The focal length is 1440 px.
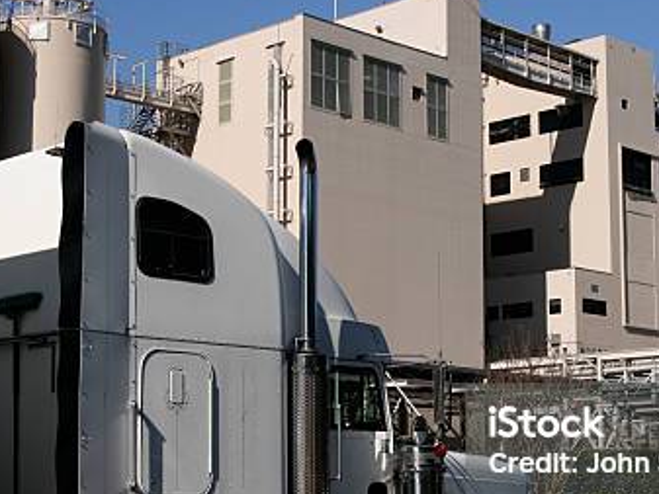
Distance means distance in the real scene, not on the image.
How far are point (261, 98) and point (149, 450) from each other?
43.8 m

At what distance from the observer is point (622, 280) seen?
2716 inches

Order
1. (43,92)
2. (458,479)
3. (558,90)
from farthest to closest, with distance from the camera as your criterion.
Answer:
(558,90) > (43,92) > (458,479)

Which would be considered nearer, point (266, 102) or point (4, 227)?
point (4, 227)

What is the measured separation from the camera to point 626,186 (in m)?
70.8

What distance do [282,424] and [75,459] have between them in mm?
1798

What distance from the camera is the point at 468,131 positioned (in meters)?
57.9

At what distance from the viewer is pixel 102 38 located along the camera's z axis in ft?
157

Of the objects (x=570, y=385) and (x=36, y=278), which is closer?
(x=36, y=278)

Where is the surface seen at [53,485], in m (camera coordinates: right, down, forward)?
(-1.86, 1.61, 9.68)

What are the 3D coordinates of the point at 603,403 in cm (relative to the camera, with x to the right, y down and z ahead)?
(745, 425, 3891)

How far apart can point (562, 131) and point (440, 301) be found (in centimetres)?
1951

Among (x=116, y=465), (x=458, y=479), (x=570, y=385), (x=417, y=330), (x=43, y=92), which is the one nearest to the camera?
(x=116, y=465)

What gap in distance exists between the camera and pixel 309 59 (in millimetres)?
52160

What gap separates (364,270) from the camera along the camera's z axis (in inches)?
2096

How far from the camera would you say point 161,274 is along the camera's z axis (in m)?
9.89

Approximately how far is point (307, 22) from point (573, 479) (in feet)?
90.2

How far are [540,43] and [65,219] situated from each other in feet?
193

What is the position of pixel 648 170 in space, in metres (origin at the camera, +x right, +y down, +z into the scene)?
(16.03, -3.84, 72.36)

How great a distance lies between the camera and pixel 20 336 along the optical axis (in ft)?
33.1

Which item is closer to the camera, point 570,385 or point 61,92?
point 570,385

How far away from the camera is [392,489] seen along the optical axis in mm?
11275

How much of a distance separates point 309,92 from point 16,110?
1133 centimetres
